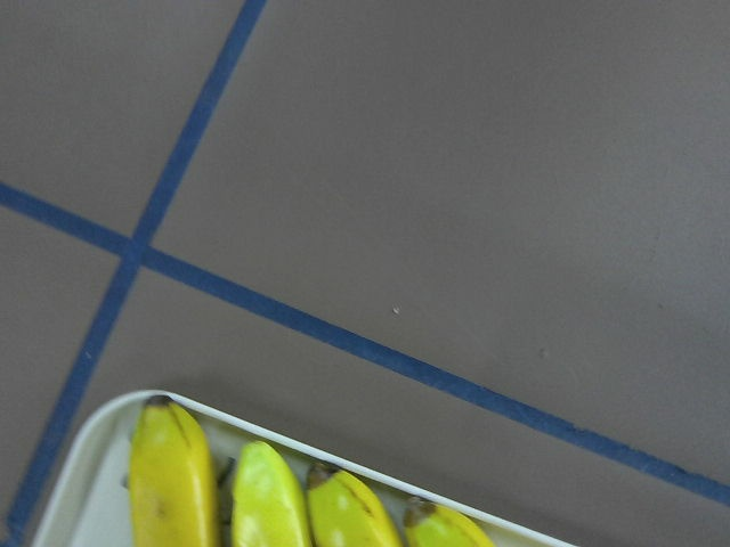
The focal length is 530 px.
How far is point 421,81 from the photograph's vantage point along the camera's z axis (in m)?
0.283

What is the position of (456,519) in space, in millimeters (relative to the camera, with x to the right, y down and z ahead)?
(40, 106, 232)

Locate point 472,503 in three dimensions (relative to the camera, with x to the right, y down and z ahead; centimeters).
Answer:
(5.3, 11.1, 26.0)

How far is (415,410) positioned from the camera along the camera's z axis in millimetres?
263

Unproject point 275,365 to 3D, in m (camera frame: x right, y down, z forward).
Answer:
(-0.044, 0.043, 0.258)

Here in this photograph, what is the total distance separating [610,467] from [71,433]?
26.3 centimetres

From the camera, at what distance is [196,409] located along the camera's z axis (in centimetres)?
23.9

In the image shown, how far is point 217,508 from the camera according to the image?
0.741 ft

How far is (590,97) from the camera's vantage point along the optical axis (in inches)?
11.54

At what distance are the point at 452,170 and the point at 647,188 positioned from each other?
110mm

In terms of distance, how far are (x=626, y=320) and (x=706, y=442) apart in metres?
0.076

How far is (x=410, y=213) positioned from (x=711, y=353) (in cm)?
17.8

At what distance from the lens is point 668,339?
28.1cm

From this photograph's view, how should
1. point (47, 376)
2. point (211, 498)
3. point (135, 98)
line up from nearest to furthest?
point (211, 498) < point (47, 376) < point (135, 98)

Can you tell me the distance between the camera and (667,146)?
29.5 centimetres

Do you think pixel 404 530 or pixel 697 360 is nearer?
pixel 404 530

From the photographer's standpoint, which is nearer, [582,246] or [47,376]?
[47,376]

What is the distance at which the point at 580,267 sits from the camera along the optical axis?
28.1 cm

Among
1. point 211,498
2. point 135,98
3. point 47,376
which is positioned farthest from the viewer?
point 135,98

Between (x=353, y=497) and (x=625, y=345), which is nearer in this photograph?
(x=353, y=497)

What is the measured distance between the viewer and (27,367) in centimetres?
24.5

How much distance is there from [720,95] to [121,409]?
0.360 m

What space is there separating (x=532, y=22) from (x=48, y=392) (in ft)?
1.026
